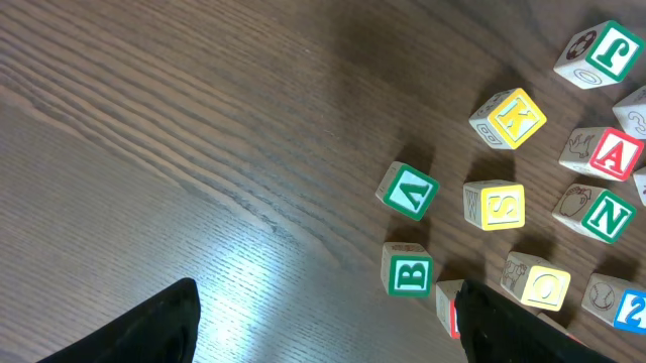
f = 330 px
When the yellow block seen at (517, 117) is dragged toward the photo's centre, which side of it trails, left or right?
right
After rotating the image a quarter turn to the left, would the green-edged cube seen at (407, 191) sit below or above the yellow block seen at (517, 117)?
below
